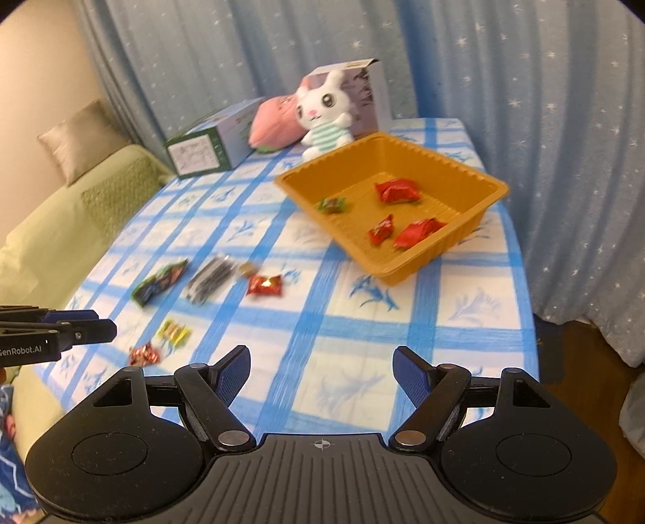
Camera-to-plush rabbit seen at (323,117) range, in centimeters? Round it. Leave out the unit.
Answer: 53
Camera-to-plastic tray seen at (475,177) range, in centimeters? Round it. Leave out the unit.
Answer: 34
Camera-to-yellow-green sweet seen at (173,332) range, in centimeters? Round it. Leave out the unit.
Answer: 36
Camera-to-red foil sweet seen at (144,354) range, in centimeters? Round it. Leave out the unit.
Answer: 34
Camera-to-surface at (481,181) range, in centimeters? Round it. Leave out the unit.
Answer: 33
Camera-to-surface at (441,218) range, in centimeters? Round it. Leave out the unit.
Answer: 39
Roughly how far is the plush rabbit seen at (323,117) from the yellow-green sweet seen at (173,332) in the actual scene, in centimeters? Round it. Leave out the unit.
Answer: 46
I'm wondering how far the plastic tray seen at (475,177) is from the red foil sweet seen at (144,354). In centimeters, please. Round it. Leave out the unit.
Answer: 49
